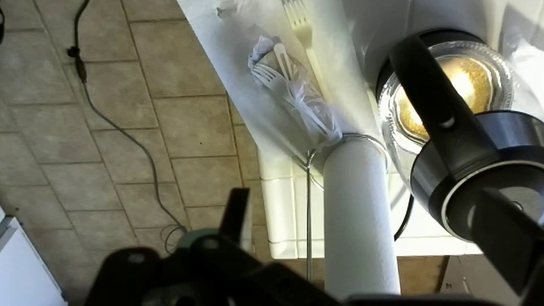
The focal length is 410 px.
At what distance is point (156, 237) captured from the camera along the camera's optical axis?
7.063 feet

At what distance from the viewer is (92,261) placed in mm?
2300

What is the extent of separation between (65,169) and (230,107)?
84.1 cm

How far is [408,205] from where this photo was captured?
65.1cm

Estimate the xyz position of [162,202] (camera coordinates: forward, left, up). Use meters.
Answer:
(1.991, 0.520, -0.240)

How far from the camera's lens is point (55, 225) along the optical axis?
2124 mm

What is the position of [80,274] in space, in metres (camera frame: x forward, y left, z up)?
(2.382, 1.090, -0.692)

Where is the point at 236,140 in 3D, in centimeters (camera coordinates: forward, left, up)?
(174.5, 14.9, 5.1)

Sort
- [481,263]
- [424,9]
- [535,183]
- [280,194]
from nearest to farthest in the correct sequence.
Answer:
[535,183] → [424,9] → [280,194] → [481,263]

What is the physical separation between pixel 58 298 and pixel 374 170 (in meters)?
2.457

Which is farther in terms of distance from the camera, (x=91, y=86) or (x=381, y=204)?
(x=91, y=86)

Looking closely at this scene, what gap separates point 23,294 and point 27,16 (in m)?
1.424

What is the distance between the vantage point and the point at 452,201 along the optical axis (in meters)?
0.351

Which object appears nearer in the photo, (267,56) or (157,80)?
(267,56)

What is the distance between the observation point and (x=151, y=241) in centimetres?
217.4

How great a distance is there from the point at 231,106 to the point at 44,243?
1360 millimetres

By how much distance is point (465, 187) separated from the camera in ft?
1.112

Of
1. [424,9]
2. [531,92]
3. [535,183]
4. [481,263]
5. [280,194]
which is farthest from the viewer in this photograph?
[481,263]

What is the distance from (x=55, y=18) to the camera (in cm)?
145.8

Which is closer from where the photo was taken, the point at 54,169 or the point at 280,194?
the point at 280,194

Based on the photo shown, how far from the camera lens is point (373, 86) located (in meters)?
0.549

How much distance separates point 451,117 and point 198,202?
1740mm

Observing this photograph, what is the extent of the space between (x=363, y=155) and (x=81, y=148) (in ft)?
5.094
